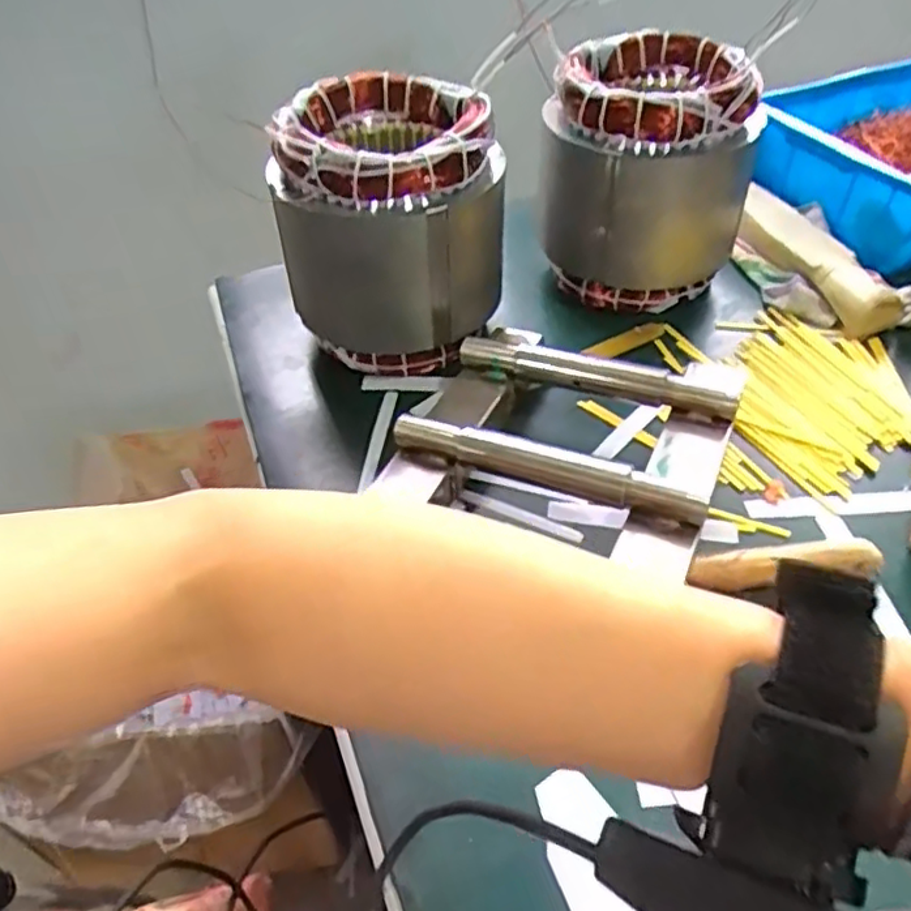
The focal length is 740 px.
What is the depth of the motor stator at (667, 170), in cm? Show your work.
Edge pixels: (652, 28), (652, 313)
Actual size ~ 22.3 cm
Apparent size = 313 - 28 = 285 px
Distance = focal length * actual size / apparent size = 740 * 22.3 / 285 = 57.9 cm
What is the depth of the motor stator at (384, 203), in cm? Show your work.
Edge pixels: (384, 70), (384, 374)
Actual size ~ 22.0 cm
Apparent size = 374 - 70 = 304 px
Distance = focal length * actual size / apparent size = 740 * 22.0 / 304 = 53.6 cm
